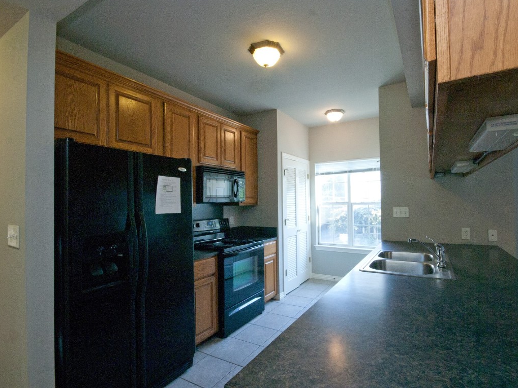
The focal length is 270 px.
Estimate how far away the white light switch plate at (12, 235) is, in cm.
146.7
